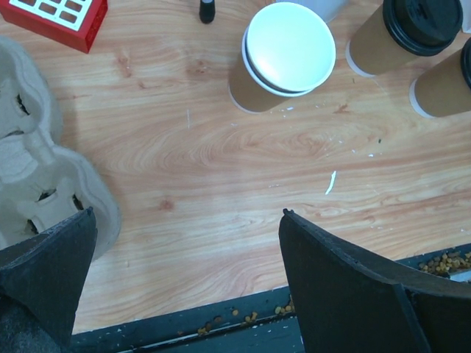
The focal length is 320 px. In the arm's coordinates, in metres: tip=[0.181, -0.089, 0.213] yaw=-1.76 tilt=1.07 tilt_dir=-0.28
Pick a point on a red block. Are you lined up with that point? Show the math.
Red block: pixel (64, 20)
Going straight down, the gripper lands at: (156, 226)
Offset right in the image ≈ -0.105 m
Offset up in the image ≈ 0.212 m
Image right, in the arm's axes = (cos(yaw), sin(yaw)) = (cos(-1.76), sin(-1.76)) = (-0.188, -0.982)
Image up, in the arm's axes = (-sin(yaw), cos(yaw)) = (0.982, -0.188)
Move = offset right · image right + offset up · image up = -0.105 · (-0.188, -0.982) + 0.212 · (0.982, -0.188) = (0.228, 0.063) m
Target = tip + move = (0.181, -0.089) + (0.228, 0.063) = (0.409, -0.026) m
Length of the move = √(0.228² + 0.063²) = 0.237 m
Lined up (within 0.02 m)? 0.237 ≥ 0.02, so no
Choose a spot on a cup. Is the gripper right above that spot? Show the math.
Cup: pixel (408, 31)
Going straight down, the gripper lands at: (156, 226)
Offset right in the image ≈ 0.253 m
Offset up in the image ≈ 0.204 m
Image right, in the arm's axes = (cos(yaw), sin(yaw)) = (cos(-1.76), sin(-1.76)) = (-0.188, -0.982)
Image up, in the arm's axes = (-sin(yaw), cos(yaw)) = (0.982, -0.188)
Move = offset right · image right + offset up · image up = 0.253 · (-0.188, -0.982) + 0.204 · (0.982, -0.188) = (0.153, -0.287) m
Target = tip + move = (0.181, -0.089) + (0.153, -0.287) = (0.334, -0.376) m
Length of the move = √(0.153² + (-0.287)²) = 0.325 m
Lined up (within 0.02 m)? 0.325 ≥ 0.02, so no
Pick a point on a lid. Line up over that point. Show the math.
Lid: pixel (289, 40)
Going straight down, the gripper lands at: (156, 226)
Offset right in the image ≈ 0.111 m
Offset up in the image ≈ 0.169 m
Image right, in the arm's axes = (cos(yaw), sin(yaw)) = (cos(-1.76), sin(-1.76)) = (-0.188, -0.982)
Image up, in the arm's axes = (-sin(yaw), cos(yaw)) = (0.982, -0.188)
Move = offset right · image right + offset up · image up = 0.111 · (-0.188, -0.982) + 0.169 · (0.982, -0.188) = (0.145, -0.141) m
Target = tip + move = (0.181, -0.089) + (0.145, -0.141) = (0.326, -0.230) m
Length of the move = √(0.145² + (-0.141)²) = 0.202 m
Lined up before the move (within 0.02 m)? 0.202 ≥ 0.02, so no
